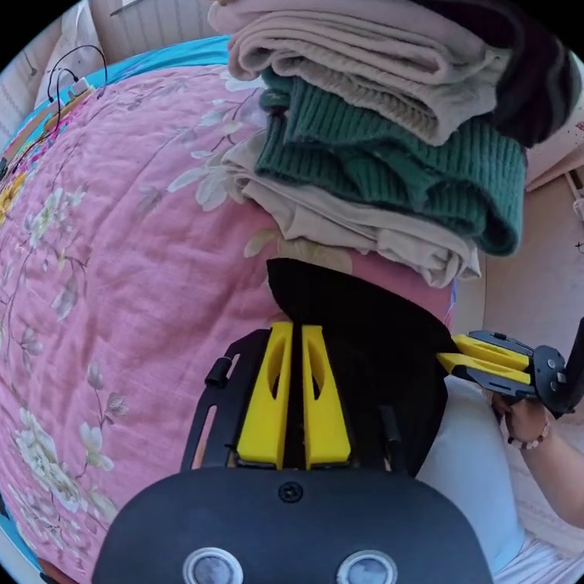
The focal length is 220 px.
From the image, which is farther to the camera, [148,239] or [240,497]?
[148,239]

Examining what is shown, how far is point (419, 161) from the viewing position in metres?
0.128

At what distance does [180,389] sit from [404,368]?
0.684 feet

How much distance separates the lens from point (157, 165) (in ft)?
0.739

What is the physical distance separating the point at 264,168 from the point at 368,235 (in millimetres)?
109

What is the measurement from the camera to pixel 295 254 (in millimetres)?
206

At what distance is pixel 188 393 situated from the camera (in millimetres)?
163

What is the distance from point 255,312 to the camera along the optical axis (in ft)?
0.617

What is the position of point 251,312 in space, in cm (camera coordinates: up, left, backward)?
(-1.8, 3.5, -18.8)

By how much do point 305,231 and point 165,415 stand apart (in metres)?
0.212

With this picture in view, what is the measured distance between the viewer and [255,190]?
0.201 metres

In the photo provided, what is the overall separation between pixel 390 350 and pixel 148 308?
9.02 inches

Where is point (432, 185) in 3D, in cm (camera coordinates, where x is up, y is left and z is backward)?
(8.4, -10.3, -13.3)

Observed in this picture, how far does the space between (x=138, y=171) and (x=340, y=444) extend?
13.55 inches

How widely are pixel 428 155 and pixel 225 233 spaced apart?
0.606 feet

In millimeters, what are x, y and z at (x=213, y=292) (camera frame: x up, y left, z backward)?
(0, 70, -188)

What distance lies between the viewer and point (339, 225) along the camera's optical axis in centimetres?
19.6

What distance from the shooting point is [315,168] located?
17.4 cm

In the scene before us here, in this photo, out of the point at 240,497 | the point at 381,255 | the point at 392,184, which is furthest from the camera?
the point at 381,255

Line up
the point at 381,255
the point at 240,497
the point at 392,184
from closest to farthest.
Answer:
the point at 240,497, the point at 392,184, the point at 381,255

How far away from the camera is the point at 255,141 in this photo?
191 millimetres

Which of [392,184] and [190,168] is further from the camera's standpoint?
[190,168]
